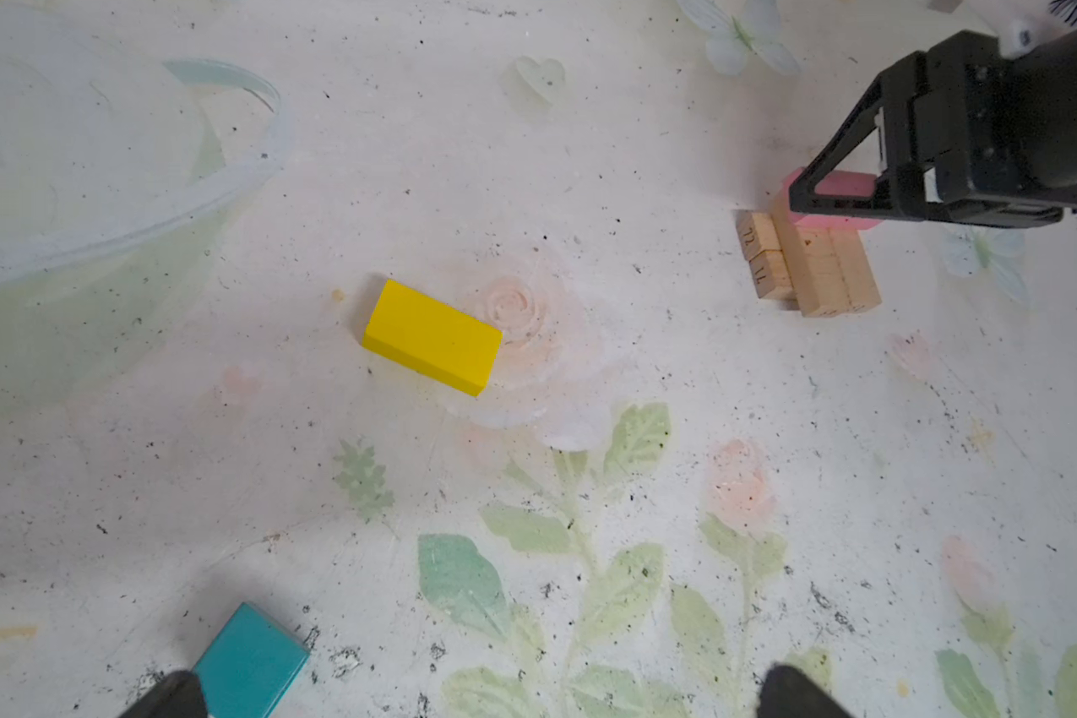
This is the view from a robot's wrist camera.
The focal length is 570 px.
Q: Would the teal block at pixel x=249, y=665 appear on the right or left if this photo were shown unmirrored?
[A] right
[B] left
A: B
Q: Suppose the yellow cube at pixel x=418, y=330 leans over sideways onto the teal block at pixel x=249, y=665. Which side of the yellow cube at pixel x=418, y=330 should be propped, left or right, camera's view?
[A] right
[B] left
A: B
